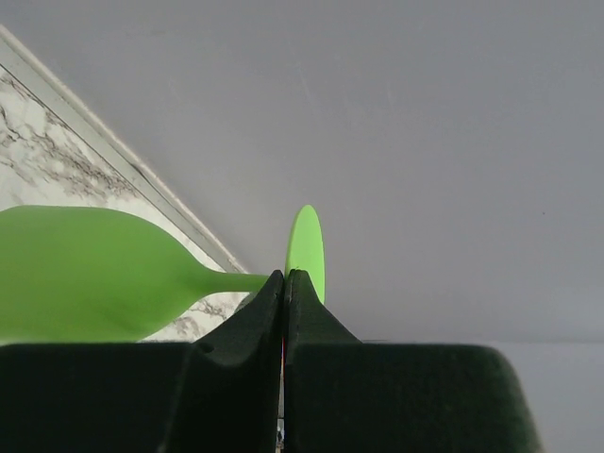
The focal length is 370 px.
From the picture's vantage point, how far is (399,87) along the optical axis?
351 millimetres

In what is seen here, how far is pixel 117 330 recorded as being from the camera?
0.172 meters

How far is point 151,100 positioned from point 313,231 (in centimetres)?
30.5

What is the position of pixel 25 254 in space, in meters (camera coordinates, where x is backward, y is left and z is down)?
(-0.169, 0.130, 0.011)

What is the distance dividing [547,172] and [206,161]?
412 mm

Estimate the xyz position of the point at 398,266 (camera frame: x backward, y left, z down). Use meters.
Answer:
(-0.667, -0.168, 0.063)

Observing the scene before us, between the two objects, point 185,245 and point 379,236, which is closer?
point 185,245

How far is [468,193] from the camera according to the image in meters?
0.473

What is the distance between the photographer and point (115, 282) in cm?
16.9

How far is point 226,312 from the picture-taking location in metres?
0.639

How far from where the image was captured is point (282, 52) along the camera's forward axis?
0.333 metres

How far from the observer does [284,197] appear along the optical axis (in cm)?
52.4

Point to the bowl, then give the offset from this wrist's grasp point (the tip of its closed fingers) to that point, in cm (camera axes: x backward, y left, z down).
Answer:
(86, 274), offset (-1.9, 9.3, 0.1)

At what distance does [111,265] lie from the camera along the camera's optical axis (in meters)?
0.171

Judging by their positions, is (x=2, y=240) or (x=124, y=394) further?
(x=2, y=240)

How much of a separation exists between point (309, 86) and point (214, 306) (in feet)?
1.278

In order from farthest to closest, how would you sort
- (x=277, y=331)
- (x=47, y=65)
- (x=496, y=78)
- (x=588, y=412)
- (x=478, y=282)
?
(x=588, y=412) → (x=478, y=282) → (x=47, y=65) → (x=496, y=78) → (x=277, y=331)

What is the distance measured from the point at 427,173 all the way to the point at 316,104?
0.165 metres
